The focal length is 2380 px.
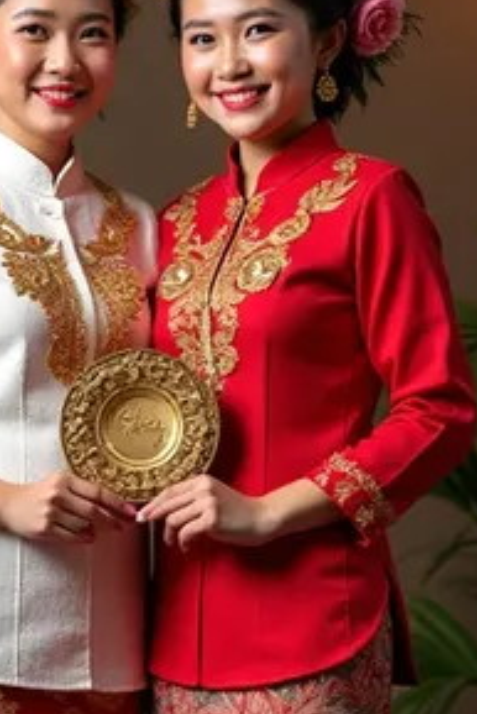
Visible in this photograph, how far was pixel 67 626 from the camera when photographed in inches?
109

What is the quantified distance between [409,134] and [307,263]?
1.50 metres

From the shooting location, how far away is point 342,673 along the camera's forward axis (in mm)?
2745

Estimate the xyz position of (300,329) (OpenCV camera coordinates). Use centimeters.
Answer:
(7, -3, 279)

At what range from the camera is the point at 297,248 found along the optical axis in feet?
9.23

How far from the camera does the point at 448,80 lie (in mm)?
4269

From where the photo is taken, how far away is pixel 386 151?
14.0ft

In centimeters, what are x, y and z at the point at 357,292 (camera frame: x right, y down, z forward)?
(14, -8, 283)

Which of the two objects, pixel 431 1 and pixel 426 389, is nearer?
pixel 426 389

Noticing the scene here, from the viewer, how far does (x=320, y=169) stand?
9.44 feet

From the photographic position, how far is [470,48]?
14.0 ft

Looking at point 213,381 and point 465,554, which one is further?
point 465,554

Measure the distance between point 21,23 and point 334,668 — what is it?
85 centimetres

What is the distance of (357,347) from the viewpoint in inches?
113

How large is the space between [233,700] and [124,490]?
0.28m

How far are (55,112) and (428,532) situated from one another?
157cm

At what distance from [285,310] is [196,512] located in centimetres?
28

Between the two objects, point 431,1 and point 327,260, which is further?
point 431,1

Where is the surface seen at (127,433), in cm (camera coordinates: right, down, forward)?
(-13, 9, 274)

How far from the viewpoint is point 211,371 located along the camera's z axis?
9.24 feet

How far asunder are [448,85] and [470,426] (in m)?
1.57
